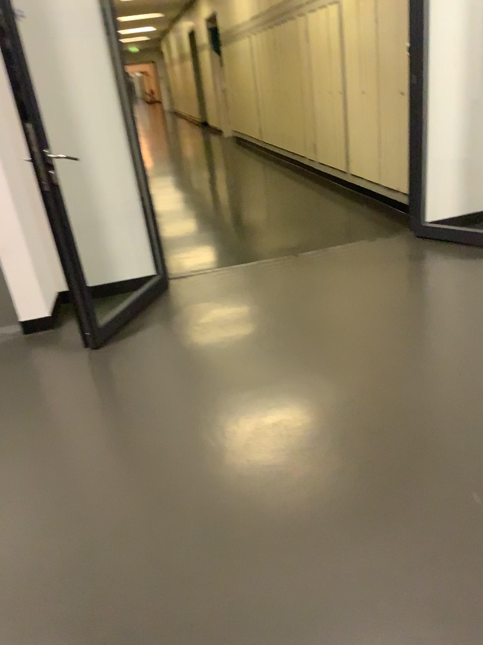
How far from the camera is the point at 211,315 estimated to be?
3.28 meters

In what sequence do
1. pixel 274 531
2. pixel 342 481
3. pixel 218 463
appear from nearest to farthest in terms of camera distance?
pixel 274 531 < pixel 342 481 < pixel 218 463

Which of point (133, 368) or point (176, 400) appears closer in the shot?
point (176, 400)

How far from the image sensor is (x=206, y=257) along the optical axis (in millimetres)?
4328

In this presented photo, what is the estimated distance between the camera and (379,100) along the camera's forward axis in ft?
14.4

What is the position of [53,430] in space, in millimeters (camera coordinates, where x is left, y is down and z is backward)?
(829, 509, -2352)

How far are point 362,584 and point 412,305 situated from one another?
6.39 ft

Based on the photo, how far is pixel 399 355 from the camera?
8.50 ft

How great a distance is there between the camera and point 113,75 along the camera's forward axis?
3.27 metres

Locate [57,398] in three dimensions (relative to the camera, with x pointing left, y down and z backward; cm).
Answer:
(90, 40, -261)

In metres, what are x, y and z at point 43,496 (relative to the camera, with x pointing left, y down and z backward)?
(0.73, 0.67, -1.97)

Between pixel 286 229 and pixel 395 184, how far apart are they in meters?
1.05

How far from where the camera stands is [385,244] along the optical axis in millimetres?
4051

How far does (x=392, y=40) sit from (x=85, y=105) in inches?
96.9

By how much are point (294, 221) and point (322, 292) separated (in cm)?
120

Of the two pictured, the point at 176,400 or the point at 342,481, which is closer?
the point at 342,481

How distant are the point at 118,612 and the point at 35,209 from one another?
2406mm

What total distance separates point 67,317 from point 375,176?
9.45 feet

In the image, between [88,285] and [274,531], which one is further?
[88,285]

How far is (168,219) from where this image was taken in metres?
4.98

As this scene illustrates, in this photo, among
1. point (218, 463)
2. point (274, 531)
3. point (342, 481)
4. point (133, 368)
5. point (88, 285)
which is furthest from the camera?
point (88, 285)

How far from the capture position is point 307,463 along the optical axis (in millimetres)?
1950

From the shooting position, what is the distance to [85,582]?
62.8 inches
